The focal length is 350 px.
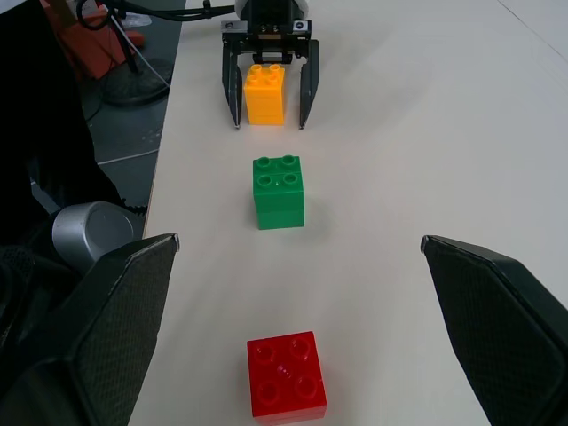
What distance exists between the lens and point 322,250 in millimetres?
235

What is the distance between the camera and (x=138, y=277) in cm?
7.5

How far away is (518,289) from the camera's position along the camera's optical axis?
0.065 metres

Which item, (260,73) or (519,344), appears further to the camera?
(260,73)

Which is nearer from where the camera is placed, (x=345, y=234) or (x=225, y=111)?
(x=345, y=234)

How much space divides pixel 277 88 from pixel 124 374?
0.262 metres

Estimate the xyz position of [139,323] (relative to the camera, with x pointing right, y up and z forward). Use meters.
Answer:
(-0.030, -0.024, 0.074)

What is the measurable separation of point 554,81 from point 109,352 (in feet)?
1.447

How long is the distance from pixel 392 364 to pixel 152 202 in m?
0.204

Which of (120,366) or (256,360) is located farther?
(256,360)

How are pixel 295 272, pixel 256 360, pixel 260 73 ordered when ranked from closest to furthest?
pixel 256 360
pixel 295 272
pixel 260 73

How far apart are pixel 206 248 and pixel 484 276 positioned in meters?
0.192

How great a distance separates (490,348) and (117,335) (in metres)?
0.073

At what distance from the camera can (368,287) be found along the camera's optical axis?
0.702ft

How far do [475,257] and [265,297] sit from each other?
6.04 inches

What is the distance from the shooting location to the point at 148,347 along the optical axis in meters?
0.079

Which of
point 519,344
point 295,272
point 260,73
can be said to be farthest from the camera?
point 260,73

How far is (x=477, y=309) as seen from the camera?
2.96 inches

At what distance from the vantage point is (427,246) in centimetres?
10.1

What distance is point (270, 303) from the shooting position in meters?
0.212

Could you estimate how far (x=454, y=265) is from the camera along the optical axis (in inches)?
3.34

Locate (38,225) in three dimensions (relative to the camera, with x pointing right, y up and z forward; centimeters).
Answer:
(-24.1, -1.3, 34.7)

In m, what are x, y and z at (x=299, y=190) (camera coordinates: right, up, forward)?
(0.012, 0.014, 0.217)
